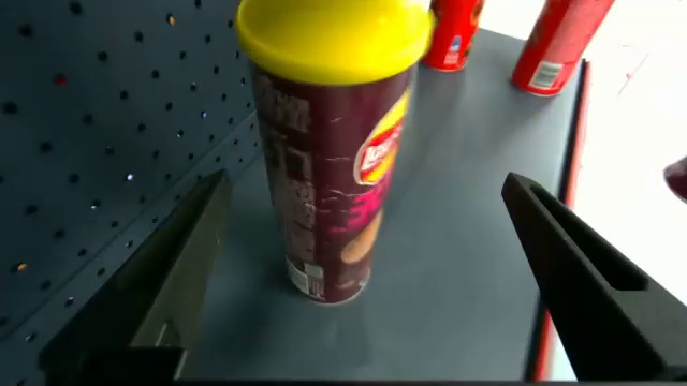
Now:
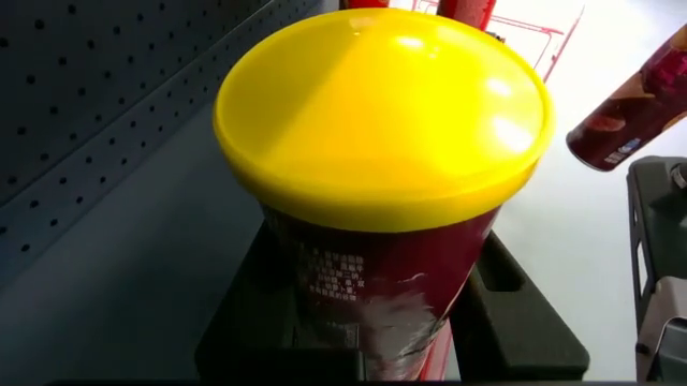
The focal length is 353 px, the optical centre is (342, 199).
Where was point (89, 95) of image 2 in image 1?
[206, 116]
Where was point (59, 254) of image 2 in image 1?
hidden
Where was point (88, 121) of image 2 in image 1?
[201, 140]
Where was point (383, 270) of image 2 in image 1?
on the gripper
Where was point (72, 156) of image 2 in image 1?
[185, 173]
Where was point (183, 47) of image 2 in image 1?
hidden
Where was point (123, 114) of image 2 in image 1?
[228, 131]
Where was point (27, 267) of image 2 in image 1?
hidden
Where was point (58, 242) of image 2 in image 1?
hidden
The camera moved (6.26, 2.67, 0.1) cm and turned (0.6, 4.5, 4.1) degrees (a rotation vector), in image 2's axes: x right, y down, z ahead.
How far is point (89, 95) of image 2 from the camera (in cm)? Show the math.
Match in image 1: (206, 116)
Lens distortion: small
With the camera's turn undone = (206, 116) rotated by (-0.6, -4.5, -4.1) degrees = (168, 128)
Shift in x = 168 - 89 = 79 px
Pixels from centre = 168 - 342 = -174 px
Depth = (focal length · move right - pixels from centre · move ahead) / shift = (353 · 6.26 - (-174) · 0.1) / 79 = (2209.78 - (-17.4)) / 79 = 2227.18 / 79 = 28.2 cm
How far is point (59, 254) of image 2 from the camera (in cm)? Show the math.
Match in image 1: hidden, so can't triangulate
Estimated depth ≈ 28.3 cm
